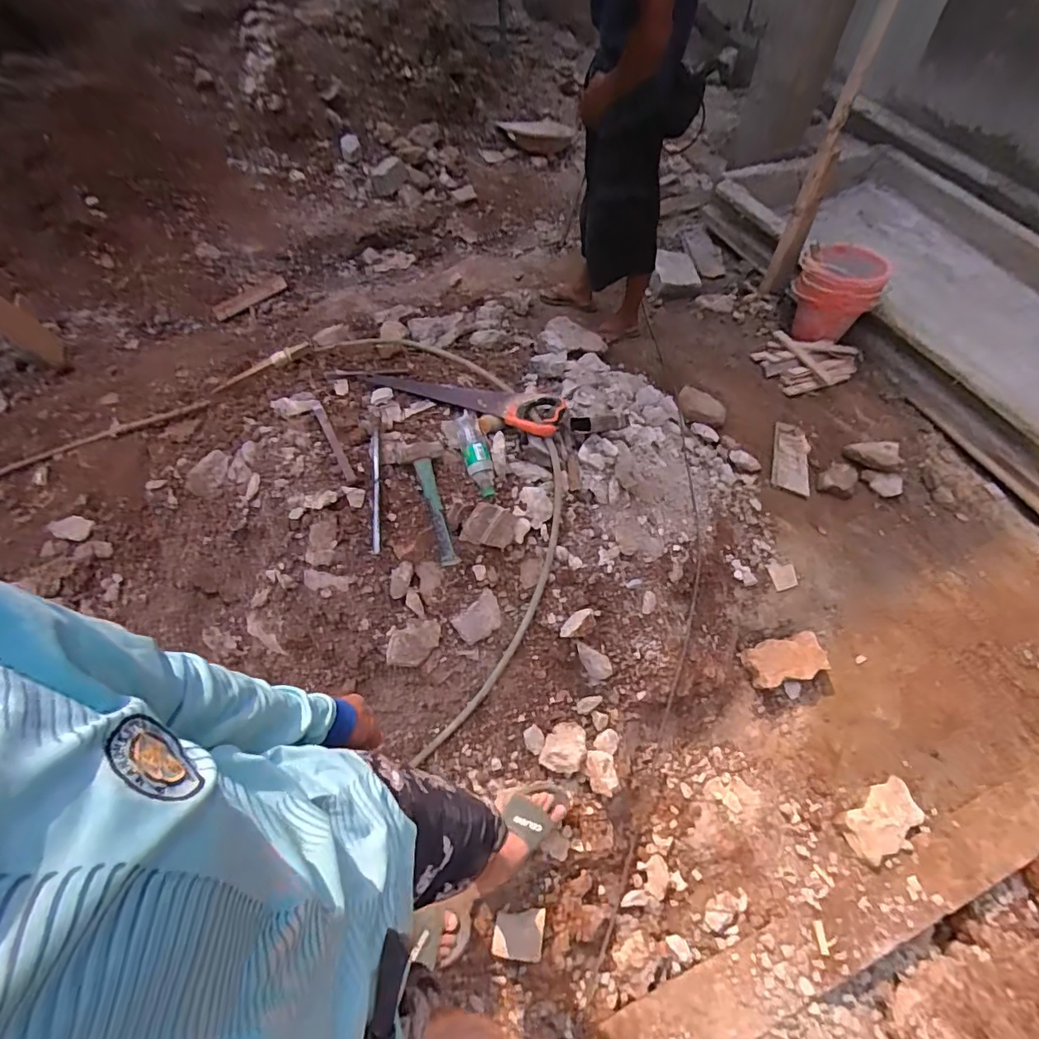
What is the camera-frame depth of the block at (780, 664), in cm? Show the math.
Edge pixels: (746, 670), (826, 651)
Physical span parallel to the image plane ~ 22.5 cm
Apparent span = sqrt((826 - 746)**2 + (670 - 651)**2) = 82 px
Focal length ~ 530 px
Depth = focal length * physical span / apparent span = 530 * 22.5 / 82 = 145.4 cm
